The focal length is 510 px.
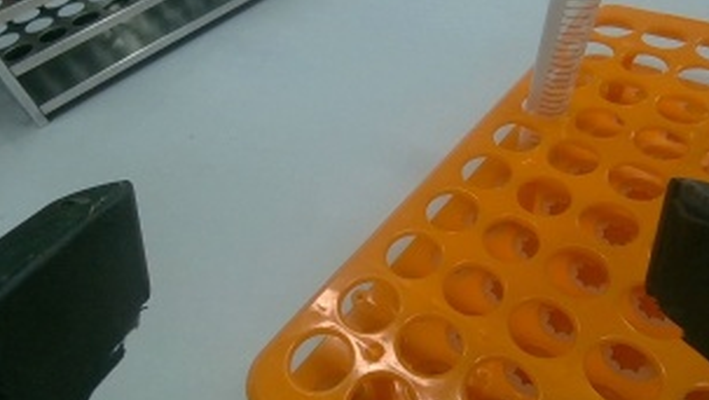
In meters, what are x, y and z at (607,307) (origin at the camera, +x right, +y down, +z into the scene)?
(0.071, 0.030, 0.143)

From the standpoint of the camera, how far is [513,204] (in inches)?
6.74

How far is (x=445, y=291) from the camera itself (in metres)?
0.155

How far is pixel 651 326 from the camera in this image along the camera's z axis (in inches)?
5.45

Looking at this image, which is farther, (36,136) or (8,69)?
(36,136)

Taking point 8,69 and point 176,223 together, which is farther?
point 8,69

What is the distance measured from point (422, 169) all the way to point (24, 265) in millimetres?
212

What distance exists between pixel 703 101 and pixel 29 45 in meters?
0.365

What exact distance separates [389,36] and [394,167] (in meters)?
0.128

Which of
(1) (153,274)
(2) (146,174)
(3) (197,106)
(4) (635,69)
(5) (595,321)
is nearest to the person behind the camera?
(5) (595,321)

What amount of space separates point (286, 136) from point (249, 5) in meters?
0.171

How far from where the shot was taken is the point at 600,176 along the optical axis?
0.570 ft

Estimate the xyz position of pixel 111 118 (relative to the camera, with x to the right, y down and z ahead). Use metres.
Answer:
(-0.158, -0.053, 0.330)

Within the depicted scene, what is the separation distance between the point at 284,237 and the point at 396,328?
10.6cm

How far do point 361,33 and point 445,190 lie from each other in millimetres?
207

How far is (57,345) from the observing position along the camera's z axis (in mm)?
65

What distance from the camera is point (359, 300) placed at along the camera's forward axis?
16.1cm

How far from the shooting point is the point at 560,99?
0.194 m

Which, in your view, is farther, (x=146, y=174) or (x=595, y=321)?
(x=146, y=174)

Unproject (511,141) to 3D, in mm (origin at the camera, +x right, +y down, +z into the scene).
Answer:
(61, -23, 197)

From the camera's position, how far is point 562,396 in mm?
129

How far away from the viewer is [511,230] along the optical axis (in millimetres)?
168

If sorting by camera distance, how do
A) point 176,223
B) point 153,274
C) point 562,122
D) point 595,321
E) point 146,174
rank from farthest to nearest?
point 146,174
point 176,223
point 153,274
point 562,122
point 595,321
